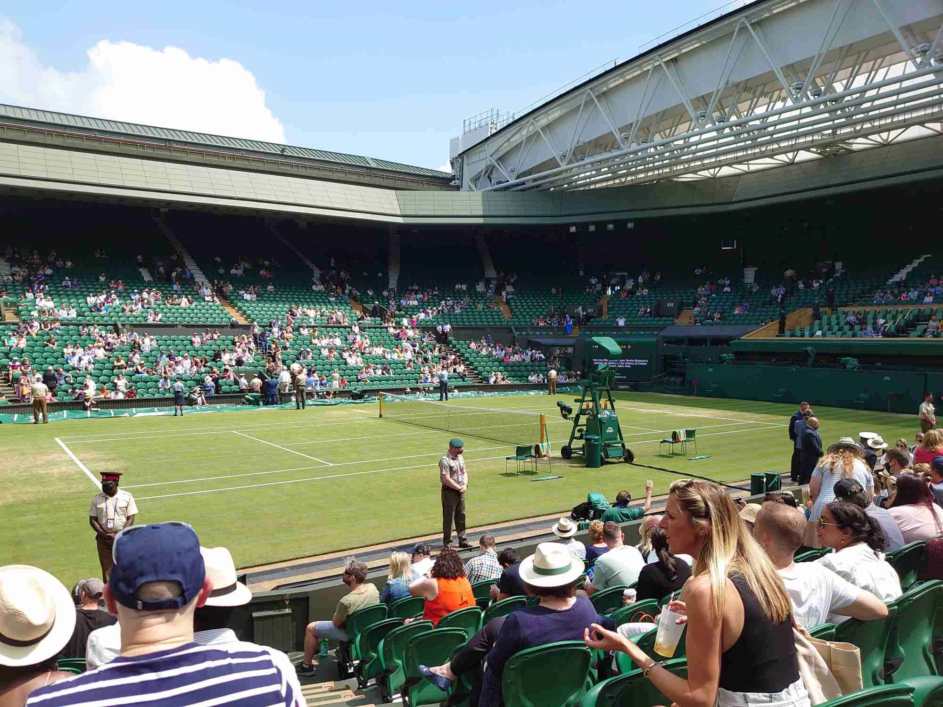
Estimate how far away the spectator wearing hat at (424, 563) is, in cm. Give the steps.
Edges: (418, 543), (425, 576)
Physical size ≈ 40.5 cm
Size in the image = √((425 − 418)² + (576 − 543)²) = 34 px
Focal length ≈ 710 px
Depth = focal length × physical size / size in the image = 710 × 40.5 / 34 = 845.7 cm
